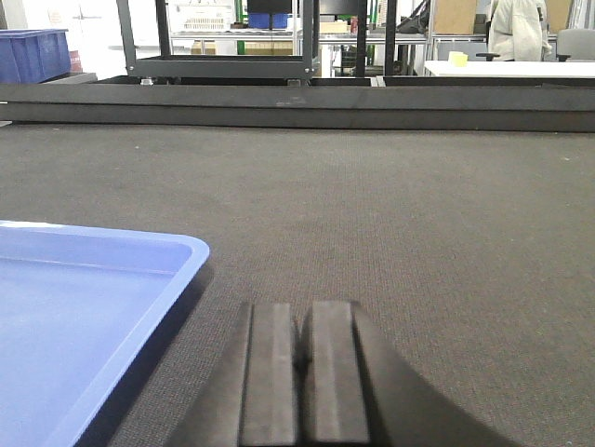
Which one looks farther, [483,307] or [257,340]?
[483,307]

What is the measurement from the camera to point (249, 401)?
79mm

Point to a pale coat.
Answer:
[516, 28]

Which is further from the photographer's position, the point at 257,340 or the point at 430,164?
the point at 430,164

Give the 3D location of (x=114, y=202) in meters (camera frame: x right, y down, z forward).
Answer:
(-0.235, -0.008, 0.598)

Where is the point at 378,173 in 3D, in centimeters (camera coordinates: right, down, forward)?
(12.2, -5.2, 68.8)

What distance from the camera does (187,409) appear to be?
0.928ft

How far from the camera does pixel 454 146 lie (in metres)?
0.81

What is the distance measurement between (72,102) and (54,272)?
67.1 cm

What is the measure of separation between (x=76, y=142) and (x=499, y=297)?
0.80 metres

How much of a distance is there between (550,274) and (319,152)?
0.45m

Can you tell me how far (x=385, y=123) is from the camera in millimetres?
902

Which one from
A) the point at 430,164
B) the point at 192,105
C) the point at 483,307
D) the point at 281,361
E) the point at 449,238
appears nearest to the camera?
the point at 281,361

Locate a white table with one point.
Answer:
(507, 68)

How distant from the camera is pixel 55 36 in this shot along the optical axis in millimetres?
1586

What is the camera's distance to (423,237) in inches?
19.30

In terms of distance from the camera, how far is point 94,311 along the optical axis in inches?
14.59

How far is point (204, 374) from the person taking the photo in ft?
1.01

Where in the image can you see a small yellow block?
[456, 58]

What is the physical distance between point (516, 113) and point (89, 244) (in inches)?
30.28
